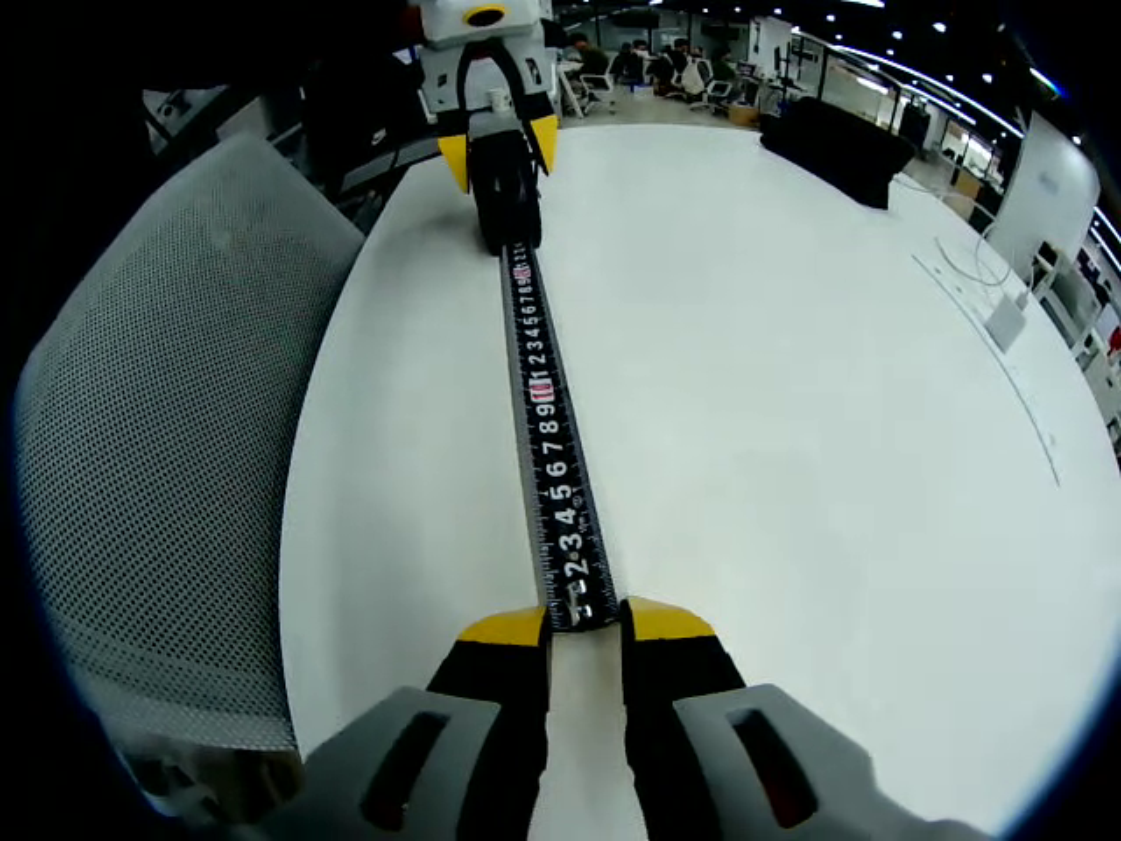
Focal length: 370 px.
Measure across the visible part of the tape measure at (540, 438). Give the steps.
Physical size ≈ 2.5 cm
Edges: (518, 444), (576, 431)
Size in pixels = √((576 - 518)² + (444 - 431)²) = 59 px
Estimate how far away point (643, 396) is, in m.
0.175
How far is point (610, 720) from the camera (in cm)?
10.5
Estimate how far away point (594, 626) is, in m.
0.116
